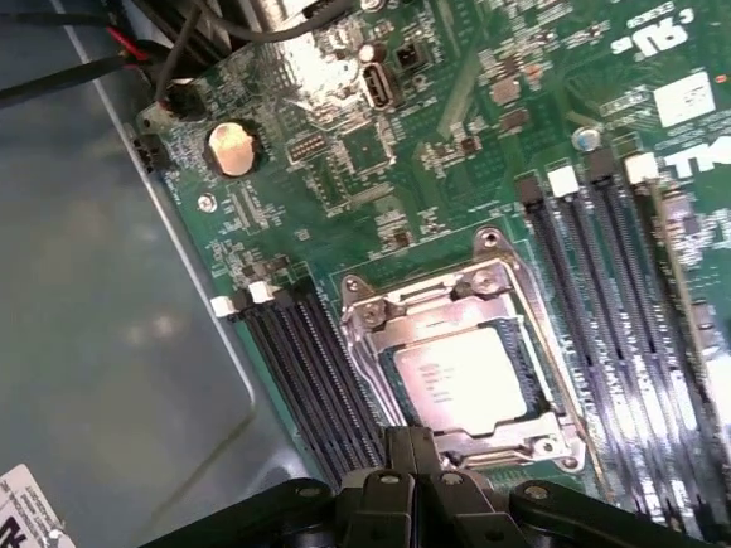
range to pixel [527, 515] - 93 mm.
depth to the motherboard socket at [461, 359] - 185 mm.
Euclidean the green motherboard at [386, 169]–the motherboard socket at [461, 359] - 76 mm.
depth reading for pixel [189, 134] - 202 mm.
